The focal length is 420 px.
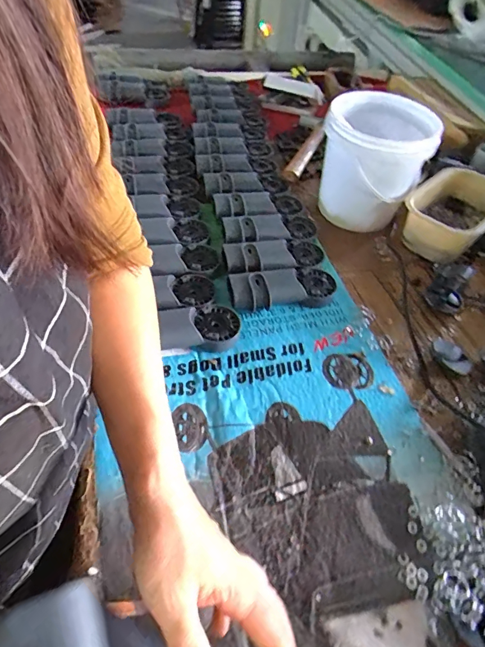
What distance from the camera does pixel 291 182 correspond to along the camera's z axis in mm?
804

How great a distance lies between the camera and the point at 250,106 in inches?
39.53

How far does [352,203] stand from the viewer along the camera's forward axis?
0.705m

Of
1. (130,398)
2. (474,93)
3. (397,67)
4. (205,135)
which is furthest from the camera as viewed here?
(397,67)

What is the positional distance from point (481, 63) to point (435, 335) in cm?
83.4

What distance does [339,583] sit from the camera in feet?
1.308

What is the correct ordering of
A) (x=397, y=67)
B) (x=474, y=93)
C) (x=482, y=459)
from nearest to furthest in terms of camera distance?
(x=482, y=459), (x=474, y=93), (x=397, y=67)

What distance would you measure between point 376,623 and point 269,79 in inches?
42.80

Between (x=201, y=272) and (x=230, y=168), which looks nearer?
(x=201, y=272)

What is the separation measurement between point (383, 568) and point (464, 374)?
28.2cm

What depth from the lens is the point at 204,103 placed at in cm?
95.1

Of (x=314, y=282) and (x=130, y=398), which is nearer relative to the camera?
(x=130, y=398)

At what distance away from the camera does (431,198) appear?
2.665 ft

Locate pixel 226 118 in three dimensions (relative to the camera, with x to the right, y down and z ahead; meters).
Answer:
(-0.036, -0.454, 0.929)

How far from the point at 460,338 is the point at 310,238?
0.281m

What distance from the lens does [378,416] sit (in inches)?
20.48

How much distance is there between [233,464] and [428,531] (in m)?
0.213

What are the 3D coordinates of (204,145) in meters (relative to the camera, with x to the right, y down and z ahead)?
(-0.077, -0.357, 0.840)

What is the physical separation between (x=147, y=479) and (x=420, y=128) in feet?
2.355

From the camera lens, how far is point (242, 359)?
1.832 feet

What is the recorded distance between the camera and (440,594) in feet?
1.261

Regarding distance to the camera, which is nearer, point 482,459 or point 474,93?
point 482,459

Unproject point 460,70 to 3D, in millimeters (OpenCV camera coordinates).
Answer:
(546, -634, 1050)
